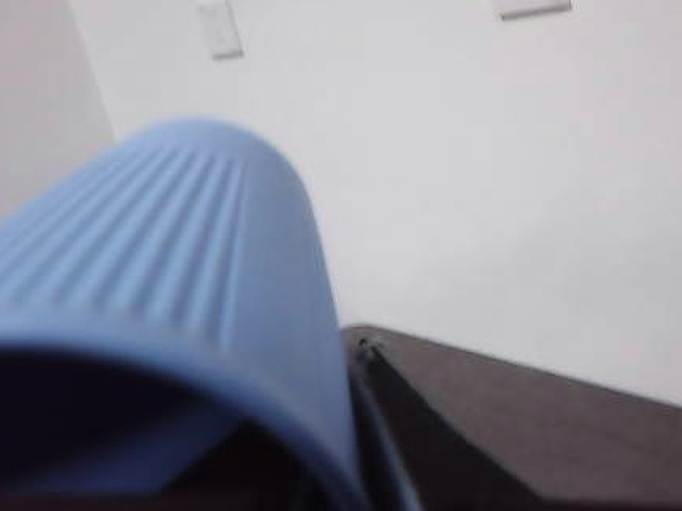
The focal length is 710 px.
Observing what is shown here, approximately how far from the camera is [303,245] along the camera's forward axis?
0.128 metres

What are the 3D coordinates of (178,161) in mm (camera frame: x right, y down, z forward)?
(-30, -17, 131)

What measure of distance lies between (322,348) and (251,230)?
0.022m

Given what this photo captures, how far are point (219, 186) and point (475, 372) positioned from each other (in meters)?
0.869

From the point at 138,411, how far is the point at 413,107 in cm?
76.7

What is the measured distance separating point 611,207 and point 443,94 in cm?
23.2

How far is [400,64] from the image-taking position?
85.7cm

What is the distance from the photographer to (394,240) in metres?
1.010

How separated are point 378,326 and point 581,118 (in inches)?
18.99

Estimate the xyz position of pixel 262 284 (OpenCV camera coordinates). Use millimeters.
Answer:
(-11, 4, 99)

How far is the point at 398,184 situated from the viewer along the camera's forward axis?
95.7 centimetres

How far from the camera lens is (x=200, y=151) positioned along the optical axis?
137 millimetres

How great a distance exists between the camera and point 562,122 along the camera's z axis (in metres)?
0.761

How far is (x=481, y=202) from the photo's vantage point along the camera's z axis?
0.883m

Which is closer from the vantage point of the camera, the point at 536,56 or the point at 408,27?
the point at 536,56

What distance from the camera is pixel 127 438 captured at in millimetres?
153

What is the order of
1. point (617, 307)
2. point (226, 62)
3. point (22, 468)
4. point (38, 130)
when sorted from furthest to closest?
point (38, 130) > point (226, 62) > point (617, 307) > point (22, 468)

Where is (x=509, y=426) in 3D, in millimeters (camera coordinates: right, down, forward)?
(196, 198, 838)

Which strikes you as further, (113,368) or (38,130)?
(38,130)

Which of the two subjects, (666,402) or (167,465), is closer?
(167,465)

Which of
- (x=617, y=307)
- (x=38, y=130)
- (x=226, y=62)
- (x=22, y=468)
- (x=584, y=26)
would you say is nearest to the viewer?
(x=22, y=468)

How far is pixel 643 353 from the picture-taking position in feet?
2.700

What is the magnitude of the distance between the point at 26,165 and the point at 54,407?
1.131 metres
